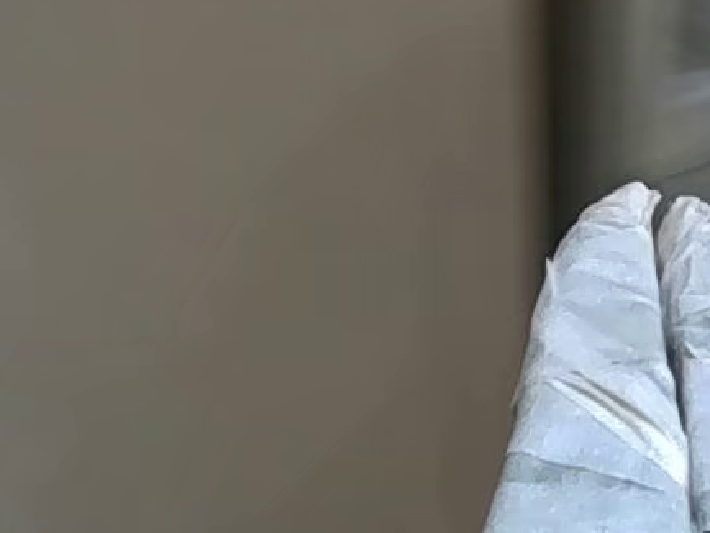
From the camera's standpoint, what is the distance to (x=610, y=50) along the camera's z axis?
527mm

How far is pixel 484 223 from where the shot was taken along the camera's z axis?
1.959 ft

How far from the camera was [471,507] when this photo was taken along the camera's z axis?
74.1cm

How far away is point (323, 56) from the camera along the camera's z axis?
512mm

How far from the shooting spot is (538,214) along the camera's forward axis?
0.618 m

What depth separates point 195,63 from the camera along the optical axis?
1.585 feet

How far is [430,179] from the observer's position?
57.3 centimetres

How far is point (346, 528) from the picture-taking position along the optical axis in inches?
25.95

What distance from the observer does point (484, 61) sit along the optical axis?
1.755ft
